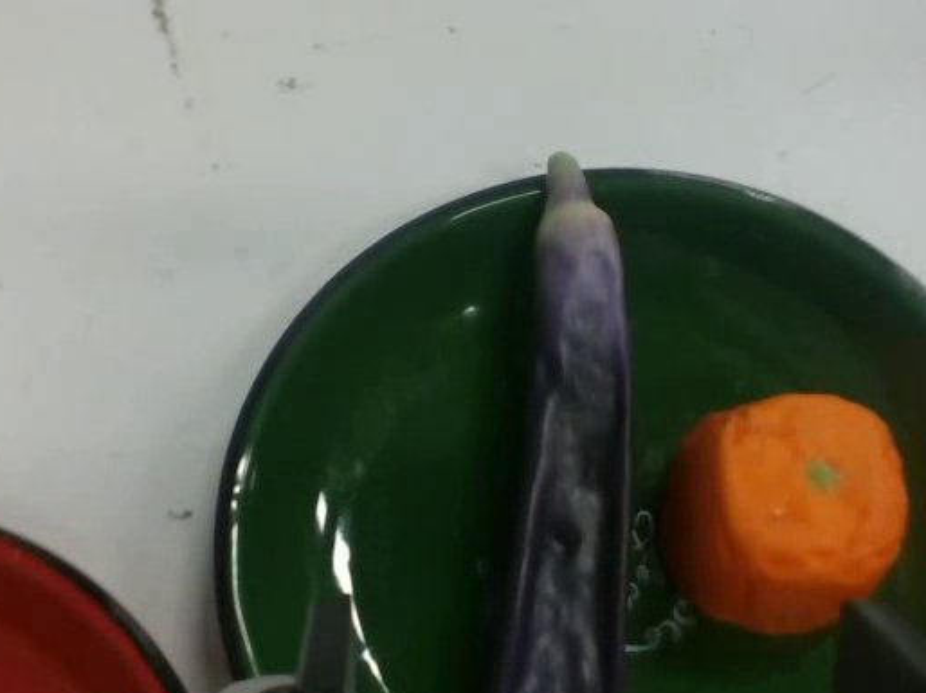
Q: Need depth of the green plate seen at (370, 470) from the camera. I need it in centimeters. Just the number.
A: 33.2
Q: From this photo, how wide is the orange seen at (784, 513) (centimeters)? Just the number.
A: 6.3
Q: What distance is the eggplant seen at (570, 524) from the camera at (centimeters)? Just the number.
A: 28.6
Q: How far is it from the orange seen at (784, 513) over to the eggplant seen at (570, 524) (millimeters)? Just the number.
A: 54
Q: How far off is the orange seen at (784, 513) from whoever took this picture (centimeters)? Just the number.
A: 25.8
